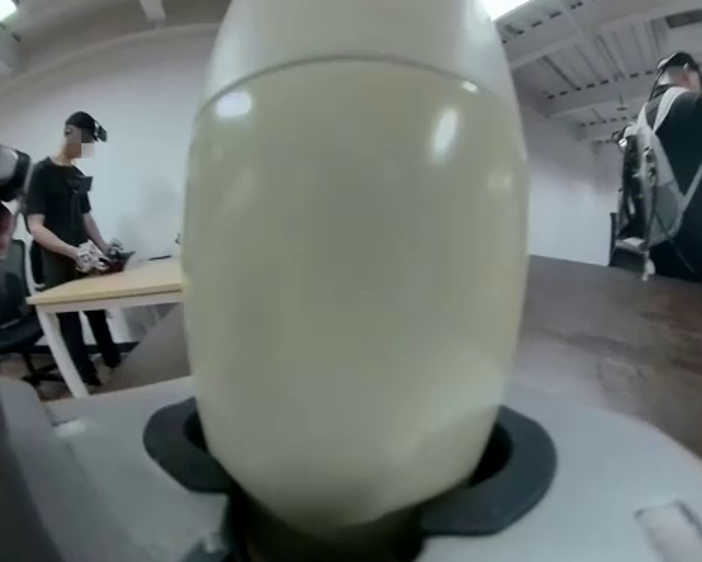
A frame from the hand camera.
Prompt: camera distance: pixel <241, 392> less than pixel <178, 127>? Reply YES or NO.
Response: YES

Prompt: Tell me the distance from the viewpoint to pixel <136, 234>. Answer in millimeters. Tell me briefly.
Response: Pixel <136, 234> sits about 1218 millimeters away.

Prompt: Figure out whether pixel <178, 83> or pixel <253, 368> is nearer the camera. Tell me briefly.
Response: The closer one is pixel <253, 368>.

